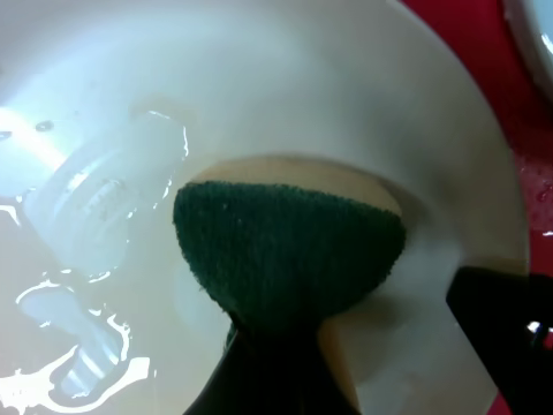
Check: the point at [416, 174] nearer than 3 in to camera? no
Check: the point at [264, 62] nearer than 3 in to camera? no
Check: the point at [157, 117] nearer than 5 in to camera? yes
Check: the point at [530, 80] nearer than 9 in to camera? yes
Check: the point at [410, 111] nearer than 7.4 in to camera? yes
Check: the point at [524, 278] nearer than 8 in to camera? yes
